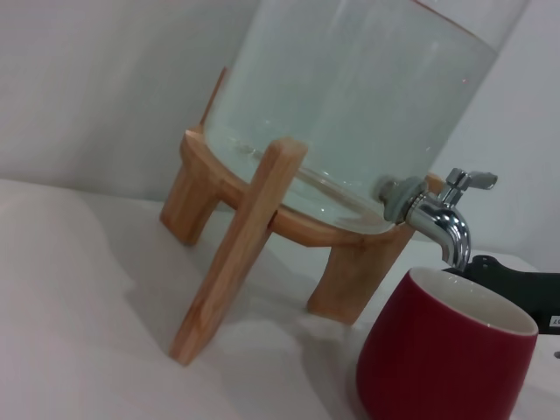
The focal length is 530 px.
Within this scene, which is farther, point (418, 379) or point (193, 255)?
point (193, 255)

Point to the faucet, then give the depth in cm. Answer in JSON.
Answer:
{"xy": [437, 219], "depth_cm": 29.6}

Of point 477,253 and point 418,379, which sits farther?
point 477,253

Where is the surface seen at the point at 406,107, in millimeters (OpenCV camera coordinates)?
(72, -57, 290)

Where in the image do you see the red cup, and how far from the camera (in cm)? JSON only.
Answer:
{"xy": [444, 359], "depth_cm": 26.3}

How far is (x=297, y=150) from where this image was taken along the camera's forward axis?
25.8 centimetres

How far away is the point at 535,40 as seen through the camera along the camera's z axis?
589 mm

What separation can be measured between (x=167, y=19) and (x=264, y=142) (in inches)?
5.64

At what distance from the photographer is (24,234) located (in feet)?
1.08

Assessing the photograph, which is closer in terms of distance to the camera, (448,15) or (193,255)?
(448,15)

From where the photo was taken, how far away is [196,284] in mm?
368

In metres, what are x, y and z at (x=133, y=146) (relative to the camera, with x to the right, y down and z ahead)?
(-0.112, -0.053, 0.425)

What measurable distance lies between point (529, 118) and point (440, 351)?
0.50 m

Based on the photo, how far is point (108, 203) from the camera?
1.361 ft

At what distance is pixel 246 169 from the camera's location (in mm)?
305

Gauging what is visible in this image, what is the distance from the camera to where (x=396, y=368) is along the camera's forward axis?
0.914ft

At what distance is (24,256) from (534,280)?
0.30 meters

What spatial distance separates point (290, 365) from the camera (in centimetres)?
33.4

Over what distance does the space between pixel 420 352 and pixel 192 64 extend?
27.0 cm
